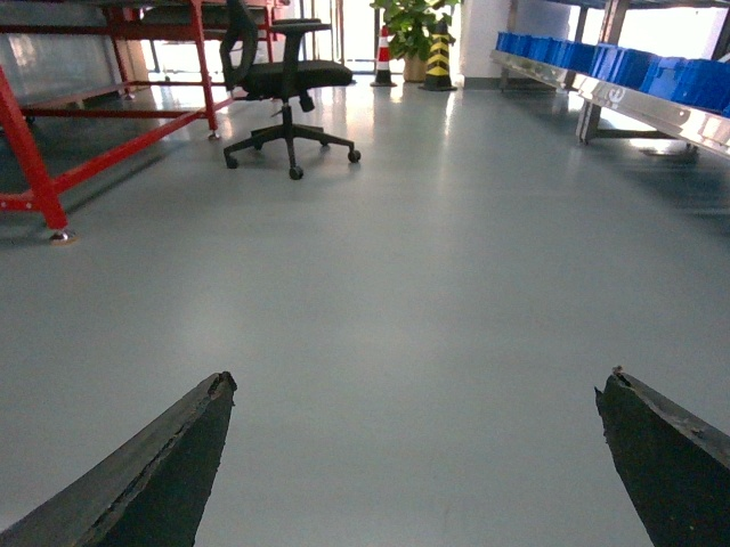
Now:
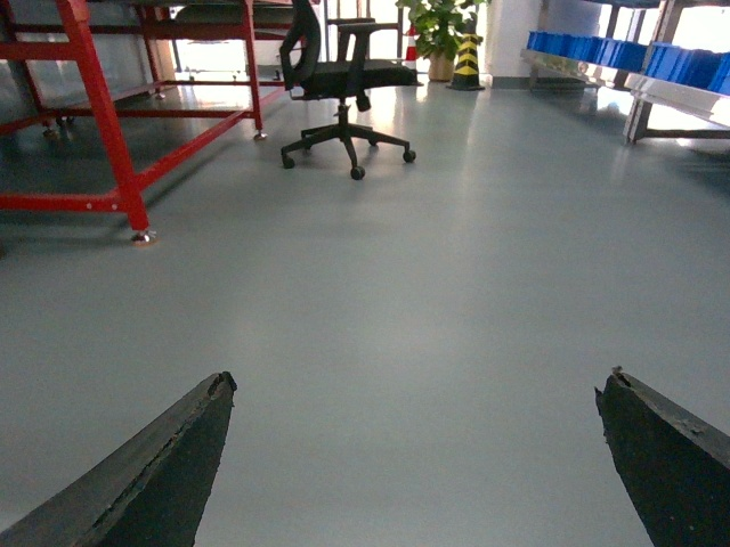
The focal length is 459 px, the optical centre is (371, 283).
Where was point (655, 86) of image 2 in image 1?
[597, 86]
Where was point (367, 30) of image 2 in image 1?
[299, 30]
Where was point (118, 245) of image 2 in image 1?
[33, 244]
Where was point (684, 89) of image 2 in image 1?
[621, 90]
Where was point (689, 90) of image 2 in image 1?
[624, 91]
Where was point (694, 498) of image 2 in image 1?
on the gripper
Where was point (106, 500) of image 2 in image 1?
on the gripper
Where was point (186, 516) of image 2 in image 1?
on the gripper
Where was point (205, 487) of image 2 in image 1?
on the gripper
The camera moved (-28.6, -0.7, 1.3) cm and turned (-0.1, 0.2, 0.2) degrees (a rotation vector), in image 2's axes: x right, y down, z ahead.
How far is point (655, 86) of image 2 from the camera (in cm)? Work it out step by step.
In image 1: (597, 86)
Lens distortion: small
Without the rotation = (597, 86) rotated by (0.1, -0.2, -0.2) degrees = (594, 85)
Parallax in x = 594 - 655 = -61 px
Pixels from centre = 594 - 371 = 223 px
Depth = (focal length * move right - pixels from centre * move ahead) / parallax = (459 * (-28.6) - 223 * 1.3) / (-61) = (-13127.4 - 289.9) / (-61) = -13417.3 / (-61) = 220.0 cm
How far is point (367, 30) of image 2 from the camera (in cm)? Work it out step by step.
In image 1: (299, 30)
Lens distortion: small
Without the rotation = (299, 30) rotated by (0.1, -0.2, -0.2) degrees = (296, 29)
Parallax in x = 296 - 367 = -71 px
Pixels from centre = 296 - 371 = -75 px
Depth = (focal length * move right - pixels from centre * move ahead) / parallax = (459 * (-28.6) - (-75) * 1.3) / (-71) = (-13127.4 - (-97.5)) / (-71) = -13029.9 / (-71) = 183.5 cm
